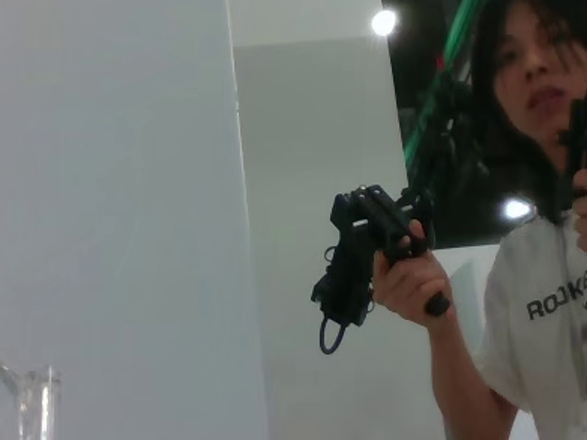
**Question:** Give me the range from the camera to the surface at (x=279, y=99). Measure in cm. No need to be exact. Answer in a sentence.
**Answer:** The z-distance from the camera to the surface at (x=279, y=99) is 214 centimeters.

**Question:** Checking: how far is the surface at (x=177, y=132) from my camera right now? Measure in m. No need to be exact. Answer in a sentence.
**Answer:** The estimated depth of the surface at (x=177, y=132) from the camera is 0.90 meters.

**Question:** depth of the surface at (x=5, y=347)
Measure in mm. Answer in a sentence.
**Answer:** The distance between the lens and the surface at (x=5, y=347) is 819 millimeters.

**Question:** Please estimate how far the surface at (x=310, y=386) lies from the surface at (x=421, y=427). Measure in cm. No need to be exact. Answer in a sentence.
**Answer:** The distance of the surface at (x=310, y=386) from the surface at (x=421, y=427) is about 24 centimeters.

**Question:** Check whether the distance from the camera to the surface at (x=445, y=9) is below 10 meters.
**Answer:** yes

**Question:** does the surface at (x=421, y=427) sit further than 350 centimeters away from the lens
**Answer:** no

